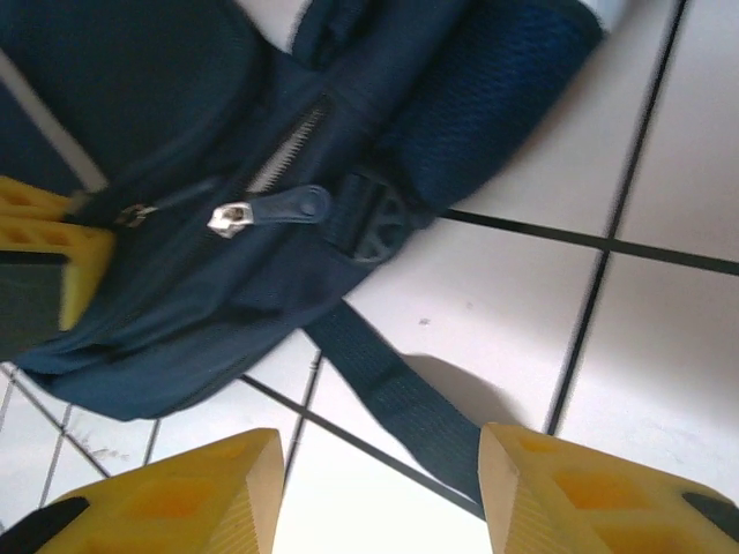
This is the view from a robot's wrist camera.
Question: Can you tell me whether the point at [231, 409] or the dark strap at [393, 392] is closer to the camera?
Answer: dark strap at [393, 392]

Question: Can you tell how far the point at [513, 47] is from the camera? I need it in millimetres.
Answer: 128

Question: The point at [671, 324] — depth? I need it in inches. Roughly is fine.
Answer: 5

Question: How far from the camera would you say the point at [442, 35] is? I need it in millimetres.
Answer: 132

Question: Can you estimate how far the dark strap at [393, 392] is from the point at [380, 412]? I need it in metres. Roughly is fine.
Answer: 0.01

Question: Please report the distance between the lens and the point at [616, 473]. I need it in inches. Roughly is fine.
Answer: 3

